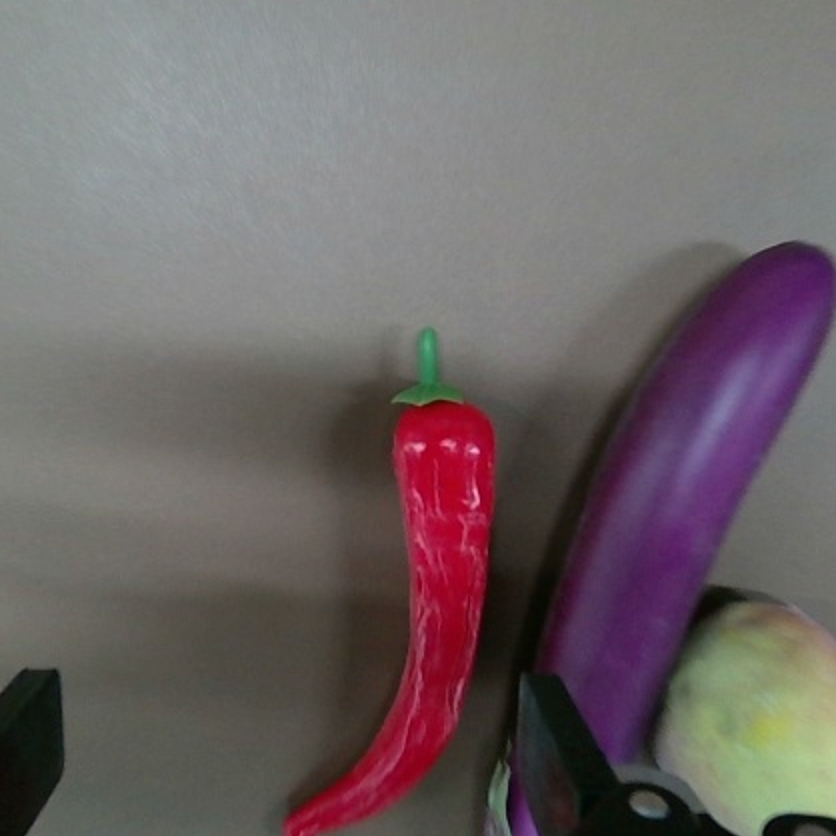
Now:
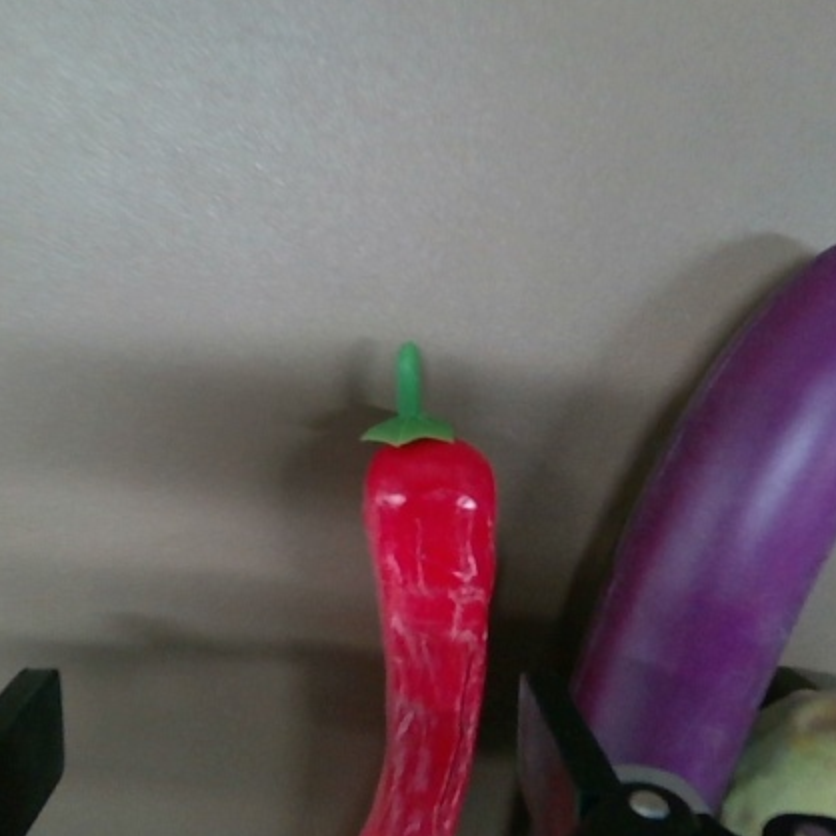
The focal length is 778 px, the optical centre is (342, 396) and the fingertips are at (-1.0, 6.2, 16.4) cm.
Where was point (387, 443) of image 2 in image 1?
[411, 404]
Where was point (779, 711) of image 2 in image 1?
[714, 614]
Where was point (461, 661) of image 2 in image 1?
[467, 569]
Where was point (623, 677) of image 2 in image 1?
[591, 582]
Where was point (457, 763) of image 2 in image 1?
[465, 648]
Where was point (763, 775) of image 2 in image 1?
[698, 658]
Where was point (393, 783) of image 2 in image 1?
[415, 665]
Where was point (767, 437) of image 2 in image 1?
[701, 399]
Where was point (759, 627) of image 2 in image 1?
[692, 541]
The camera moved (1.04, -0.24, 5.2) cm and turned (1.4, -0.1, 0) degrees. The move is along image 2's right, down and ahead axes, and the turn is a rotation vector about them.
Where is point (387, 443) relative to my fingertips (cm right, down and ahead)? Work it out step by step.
In image 1: (411, 404)
Lens distortion: small
Corrected for the turn = (411, 404) rotated by (-1.4, 0.1, 0) degrees = (412, 423)
Disparity in x = 412 - 387 = 25 px
Pixels from centre = 412 - 342 = 70 px
Depth = (focal length × move right - pixels from centre × move ahead) / disparity = (778 × 1.04 - 70 × 5.2) / 25 = (809.12 - 364) / 25 = 445.12 / 25 = 17.8 cm
Right of the camera = (x - centre x) × depth / focal length = (387 - 342) × 17.8 / 778 = 1.0 cm
Down from the camera = (y - centre y) × depth / focal length = (443 - 396) × 17.8 / 778 = 1.1 cm
From the fingertips = (right, down, depth) - fingertips = (1.0, 1.1, 17.8) - (-1.0, 6.2, 16.4) = (2.0, -5.1, 1.4) cm
Is that point where the fingertips would close? no
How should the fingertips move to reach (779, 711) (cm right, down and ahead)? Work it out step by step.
In image 1: (714, 614)
Lens distortion: small
Corrected for the turn = (714, 614) rotated by (-1.4, 0.1, 0) degrees = (718, 635)
Disparity in y = 635 - 711 = -76 px
Pixels from centre = 635 - 396 = 239 px
Depth = (focal length × move down - pixels from centre × move ahead) / disparity = (778 × (-0.24) - 239 × 5.2) / (-76) = (-186.72 - 1242.8) / (-76) = -1429.52 / (-76) = 18.8 cm
Right of the camera ≈ 10.7 cm
Down from the camera ≈ 7.7 cm
From the fingertips = (right, down, depth) - fingertips = (10.7, 7.7, 18.8) - (-1.0, 6.2, 16.4) = (11.7, 1.5, 2.4) cm
Is that point where the fingertips would close? no
